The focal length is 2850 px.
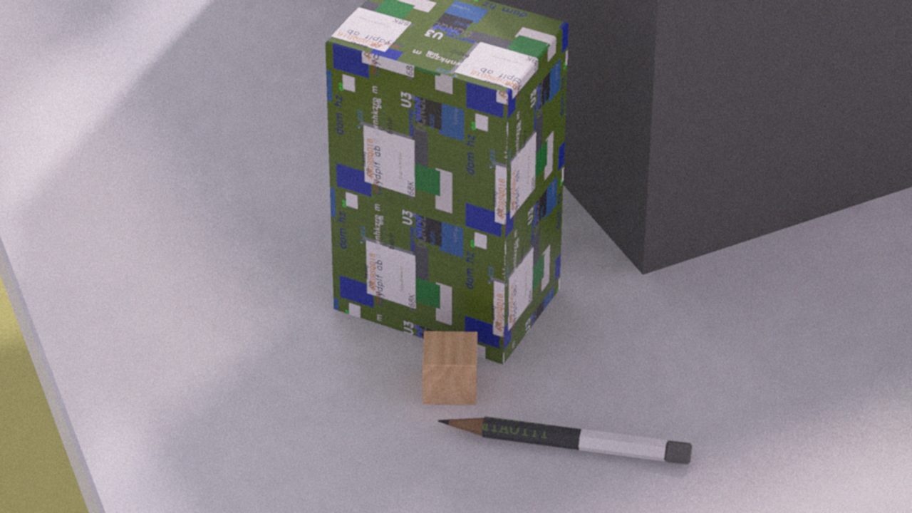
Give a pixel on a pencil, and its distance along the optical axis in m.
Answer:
(576, 439), 1.310 m

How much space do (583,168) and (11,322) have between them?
1355mm

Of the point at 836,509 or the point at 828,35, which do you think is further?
the point at 828,35

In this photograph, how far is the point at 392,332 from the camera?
1.381 meters

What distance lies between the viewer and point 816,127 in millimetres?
1413

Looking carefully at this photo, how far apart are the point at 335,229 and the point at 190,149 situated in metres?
0.164

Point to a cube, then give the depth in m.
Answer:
(449, 368), 1.325 m

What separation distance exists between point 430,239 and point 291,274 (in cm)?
10.7

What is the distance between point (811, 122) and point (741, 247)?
73mm

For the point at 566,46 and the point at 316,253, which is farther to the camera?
the point at 316,253

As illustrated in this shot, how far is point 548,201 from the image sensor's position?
1.353 m

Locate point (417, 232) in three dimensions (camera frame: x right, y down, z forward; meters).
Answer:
(-0.018, -0.011, 1.337)

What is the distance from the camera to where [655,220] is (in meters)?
1.397

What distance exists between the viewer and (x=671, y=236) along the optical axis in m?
1.409

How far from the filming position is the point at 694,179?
1.394 metres

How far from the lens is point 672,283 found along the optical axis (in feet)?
4.628

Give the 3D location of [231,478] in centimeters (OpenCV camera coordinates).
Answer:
(-10.2, 10.1, 130.0)

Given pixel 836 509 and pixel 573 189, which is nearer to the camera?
pixel 836 509

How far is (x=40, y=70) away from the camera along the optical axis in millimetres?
1552
